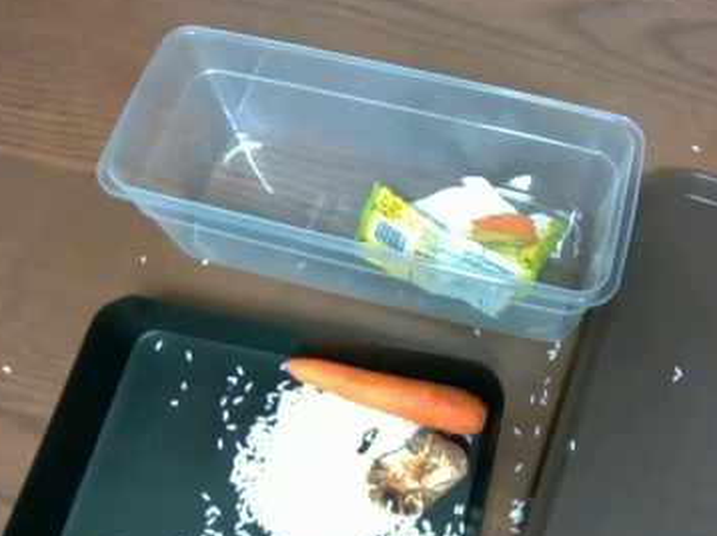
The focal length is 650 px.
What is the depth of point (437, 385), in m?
0.422
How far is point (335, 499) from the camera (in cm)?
41.2
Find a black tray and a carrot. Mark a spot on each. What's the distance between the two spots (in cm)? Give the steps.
Black tray: pixel (127, 465), depth: about 42.1 cm
Carrot: pixel (435, 405), depth: about 41.2 cm
Difference across the image: about 20.5 cm
Depth difference = 42.1 - 41.2 = 0.9 cm
Straight-line distance = sqrt(difference across the image^2 + depth difference^2) = sqrt(20.5^2 + 0.9^2) = 20.5 cm
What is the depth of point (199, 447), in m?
0.425
